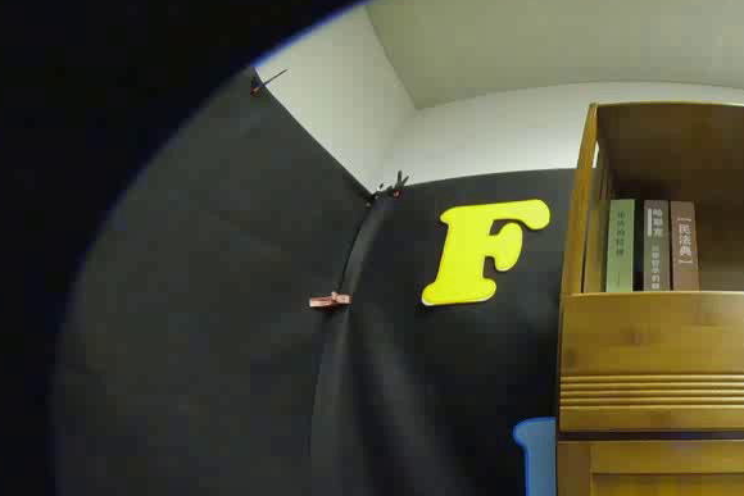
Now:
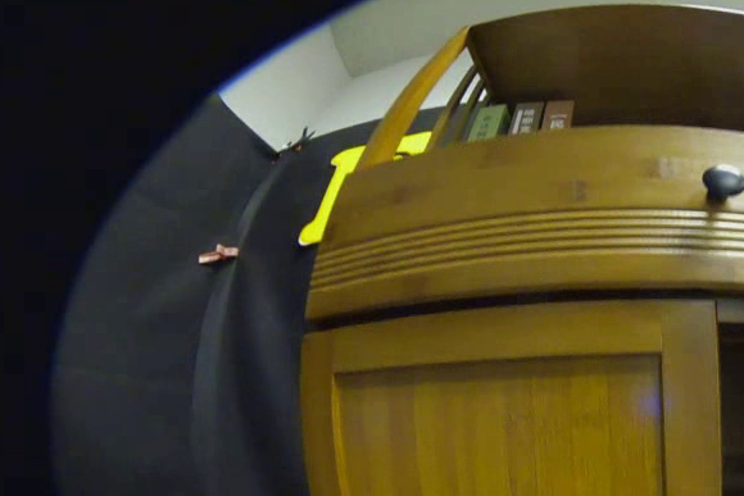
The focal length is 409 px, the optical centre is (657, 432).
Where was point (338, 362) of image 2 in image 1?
[595, 465]
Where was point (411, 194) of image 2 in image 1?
[640, 338]
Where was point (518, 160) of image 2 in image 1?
[721, 323]
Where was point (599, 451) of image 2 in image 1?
out of view
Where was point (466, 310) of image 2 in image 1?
[698, 441]
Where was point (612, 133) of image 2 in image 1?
out of view
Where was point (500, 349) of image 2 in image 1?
[723, 467]
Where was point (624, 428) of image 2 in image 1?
out of view
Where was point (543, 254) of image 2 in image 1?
out of view
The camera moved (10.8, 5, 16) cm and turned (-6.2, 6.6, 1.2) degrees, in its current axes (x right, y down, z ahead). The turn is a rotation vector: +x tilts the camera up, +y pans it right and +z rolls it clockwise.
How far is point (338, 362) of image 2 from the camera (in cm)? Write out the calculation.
In image 1: (595, 465)
Lens distortion: too large to triangulate
Depth by eye ≈ 20.4 cm
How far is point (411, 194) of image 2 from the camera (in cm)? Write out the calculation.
In image 1: (640, 338)
Lens distortion: too large to triangulate
Depth by eye ≈ 20.1 cm
